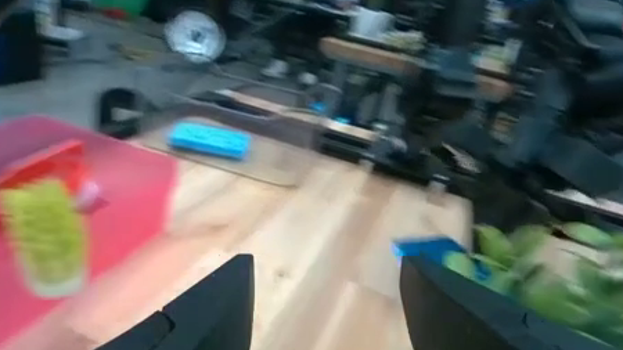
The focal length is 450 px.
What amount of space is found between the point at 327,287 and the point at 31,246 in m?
0.25

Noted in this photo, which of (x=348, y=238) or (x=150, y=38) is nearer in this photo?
(x=348, y=238)

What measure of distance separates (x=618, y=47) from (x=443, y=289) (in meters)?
0.39

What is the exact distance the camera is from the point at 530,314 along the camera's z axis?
0.07 meters

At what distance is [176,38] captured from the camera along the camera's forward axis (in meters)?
3.80

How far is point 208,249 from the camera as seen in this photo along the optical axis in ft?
1.35

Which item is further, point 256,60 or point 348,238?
point 256,60

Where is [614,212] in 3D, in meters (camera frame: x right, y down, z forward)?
(0.432, 0.054, 0.656)

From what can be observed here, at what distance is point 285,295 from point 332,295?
43 millimetres

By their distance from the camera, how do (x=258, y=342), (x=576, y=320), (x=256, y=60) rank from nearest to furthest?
(x=576, y=320)
(x=258, y=342)
(x=256, y=60)

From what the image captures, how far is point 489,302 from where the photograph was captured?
7.8 centimetres

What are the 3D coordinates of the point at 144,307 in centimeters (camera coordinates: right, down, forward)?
(-12.7, 10.1, 32.9)

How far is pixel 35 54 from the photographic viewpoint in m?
3.18

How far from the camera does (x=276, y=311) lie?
357 millimetres

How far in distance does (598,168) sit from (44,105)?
318.8 centimetres

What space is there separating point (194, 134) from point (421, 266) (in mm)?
526

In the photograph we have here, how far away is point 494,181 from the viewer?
419 millimetres

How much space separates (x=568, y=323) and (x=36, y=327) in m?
0.32

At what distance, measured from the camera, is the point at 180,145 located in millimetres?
592

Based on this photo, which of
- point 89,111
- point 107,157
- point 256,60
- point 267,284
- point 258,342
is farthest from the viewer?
point 256,60

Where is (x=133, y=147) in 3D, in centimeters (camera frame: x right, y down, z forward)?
(-17.3, -2.7, 42.8)

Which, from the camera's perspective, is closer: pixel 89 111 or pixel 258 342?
pixel 258 342

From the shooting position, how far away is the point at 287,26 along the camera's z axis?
4030mm
